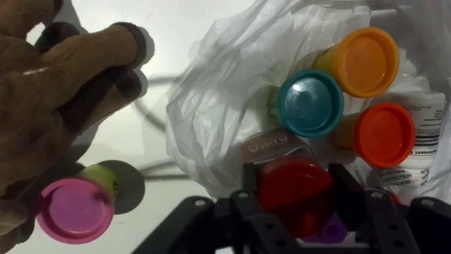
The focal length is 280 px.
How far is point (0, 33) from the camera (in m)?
0.161
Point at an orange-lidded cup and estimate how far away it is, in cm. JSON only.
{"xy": [366, 62], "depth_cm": 21.5}
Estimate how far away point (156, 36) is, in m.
0.239
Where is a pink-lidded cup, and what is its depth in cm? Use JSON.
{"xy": [76, 210], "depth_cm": 20.9}
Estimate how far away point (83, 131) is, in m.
0.248
